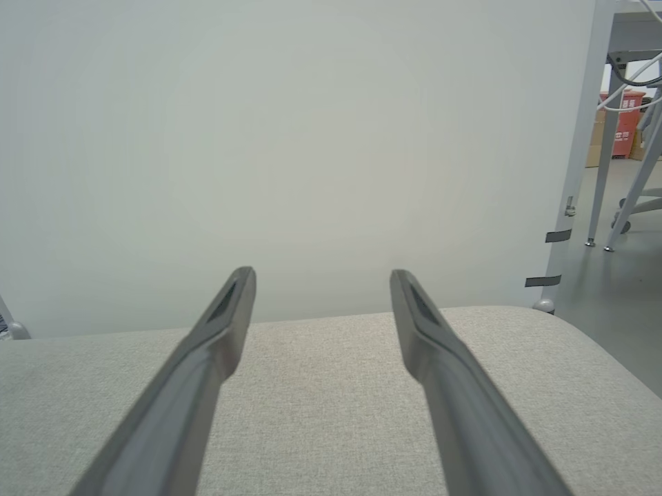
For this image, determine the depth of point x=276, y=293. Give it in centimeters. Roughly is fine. ~69 cm.
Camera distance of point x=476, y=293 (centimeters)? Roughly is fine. ~68 cm.
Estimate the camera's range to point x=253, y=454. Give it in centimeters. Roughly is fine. ~28 cm.
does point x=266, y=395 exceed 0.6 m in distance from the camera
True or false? False.
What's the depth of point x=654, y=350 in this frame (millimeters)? ~928 mm.
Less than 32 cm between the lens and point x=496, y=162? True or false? False.
